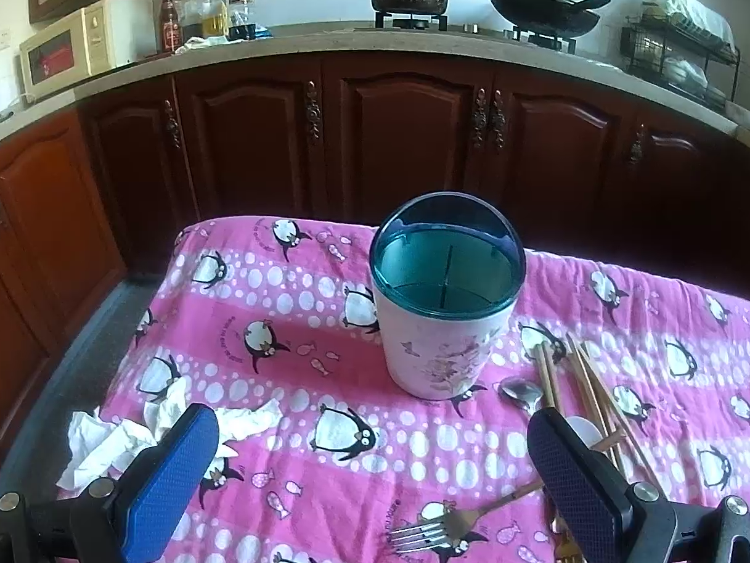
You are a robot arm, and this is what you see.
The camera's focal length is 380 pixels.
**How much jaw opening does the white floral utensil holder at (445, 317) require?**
approximately 112 mm

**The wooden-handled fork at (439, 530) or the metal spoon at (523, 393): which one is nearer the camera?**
the wooden-handled fork

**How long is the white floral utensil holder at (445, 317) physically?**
approximately 170 mm

